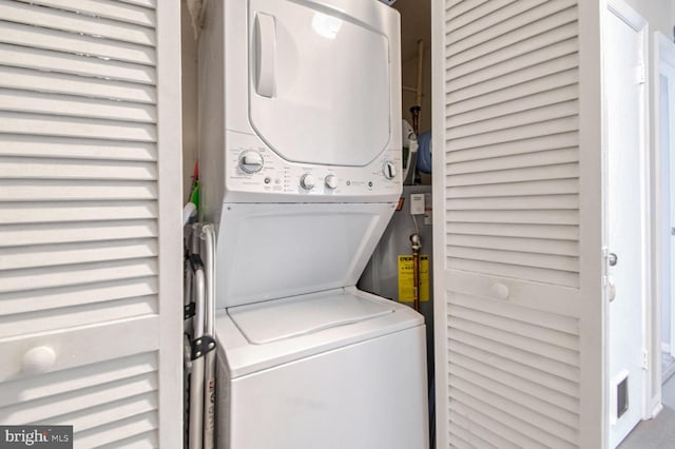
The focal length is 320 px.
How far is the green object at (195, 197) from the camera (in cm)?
163.1
